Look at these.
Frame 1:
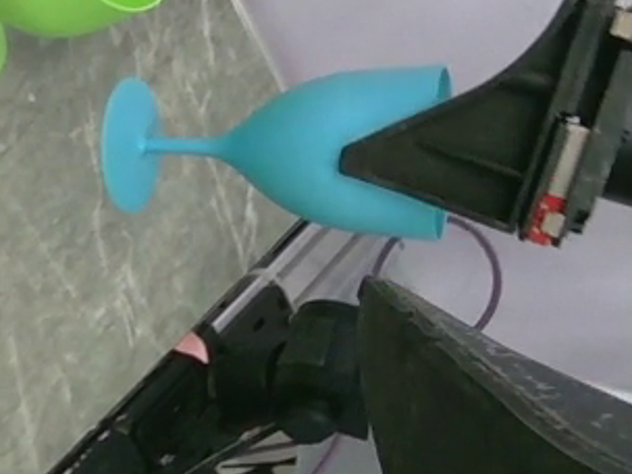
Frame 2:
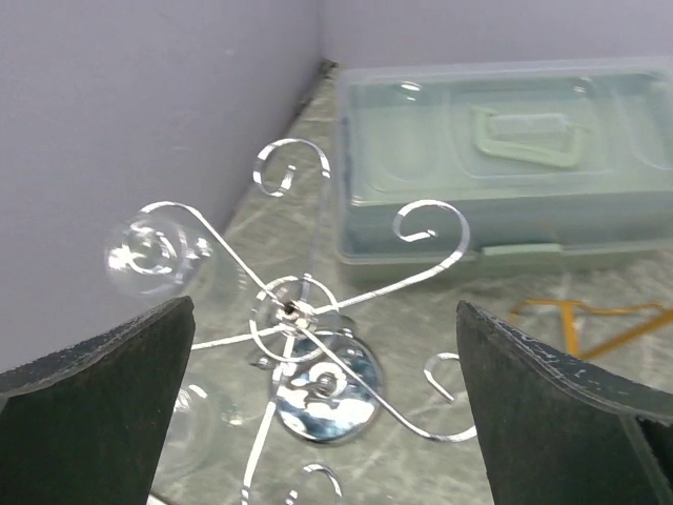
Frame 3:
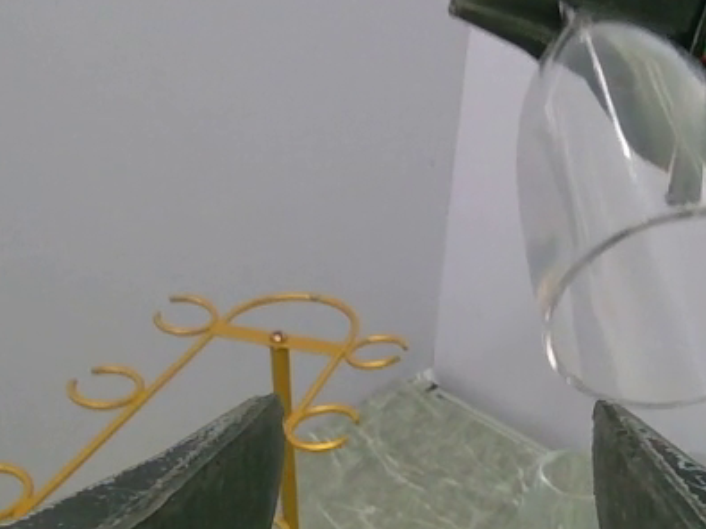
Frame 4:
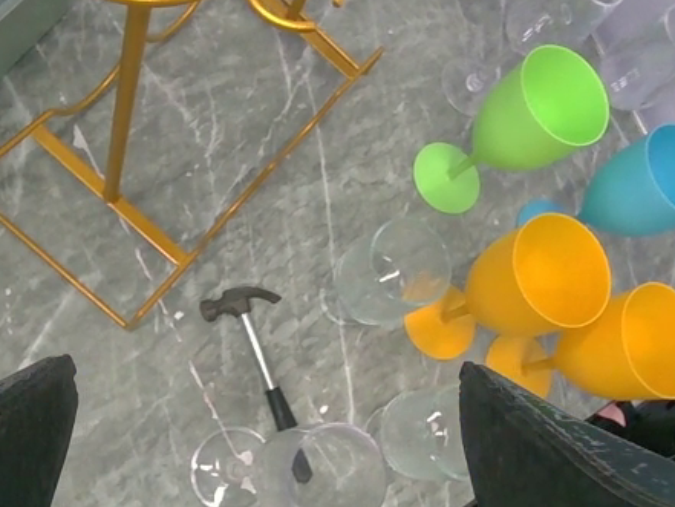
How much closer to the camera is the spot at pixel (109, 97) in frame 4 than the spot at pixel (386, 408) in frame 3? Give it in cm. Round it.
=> 39 centimetres.
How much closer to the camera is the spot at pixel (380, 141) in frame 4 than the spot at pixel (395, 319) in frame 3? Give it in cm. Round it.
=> 30 centimetres.
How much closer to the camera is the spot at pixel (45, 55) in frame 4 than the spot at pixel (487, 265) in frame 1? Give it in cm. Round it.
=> 36 centimetres.
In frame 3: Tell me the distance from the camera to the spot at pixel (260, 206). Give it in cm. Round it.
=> 74 centimetres.
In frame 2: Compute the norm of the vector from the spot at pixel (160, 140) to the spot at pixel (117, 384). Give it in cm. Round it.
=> 45 centimetres.
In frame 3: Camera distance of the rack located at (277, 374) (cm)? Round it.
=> 45 centimetres.
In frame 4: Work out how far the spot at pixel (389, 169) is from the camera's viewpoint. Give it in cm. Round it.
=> 64 centimetres.
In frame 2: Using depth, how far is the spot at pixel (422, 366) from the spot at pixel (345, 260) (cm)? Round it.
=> 18 centimetres.
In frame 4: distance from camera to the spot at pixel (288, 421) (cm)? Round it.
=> 52 centimetres.
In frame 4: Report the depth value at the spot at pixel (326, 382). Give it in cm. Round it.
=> 55 centimetres.
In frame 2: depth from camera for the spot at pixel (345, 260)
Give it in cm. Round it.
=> 53 centimetres.
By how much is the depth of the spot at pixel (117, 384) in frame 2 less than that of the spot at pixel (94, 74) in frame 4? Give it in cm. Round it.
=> 45 centimetres.
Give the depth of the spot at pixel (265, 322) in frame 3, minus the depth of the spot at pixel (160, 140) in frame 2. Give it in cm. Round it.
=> 30 centimetres.
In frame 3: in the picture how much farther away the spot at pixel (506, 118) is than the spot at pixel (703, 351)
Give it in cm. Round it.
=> 71 centimetres.
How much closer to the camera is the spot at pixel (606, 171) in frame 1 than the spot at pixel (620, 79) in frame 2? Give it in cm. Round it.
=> 14 centimetres.
